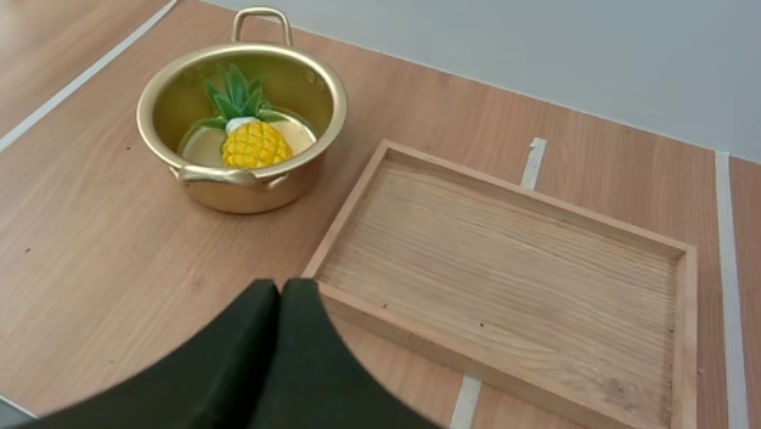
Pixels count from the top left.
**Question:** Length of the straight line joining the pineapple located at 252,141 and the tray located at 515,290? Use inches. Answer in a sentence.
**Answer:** The direct distance between the pineapple located at 252,141 and the tray located at 515,290 works out to 8.9 inches.

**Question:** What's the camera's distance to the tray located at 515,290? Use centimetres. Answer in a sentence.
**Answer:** The distance between the lens and the tray located at 515,290 is 40.5 centimetres.

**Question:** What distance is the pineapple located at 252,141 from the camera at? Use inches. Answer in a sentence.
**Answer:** In camera coordinates, the pineapple located at 252,141 has a depth of 17.0 inches.

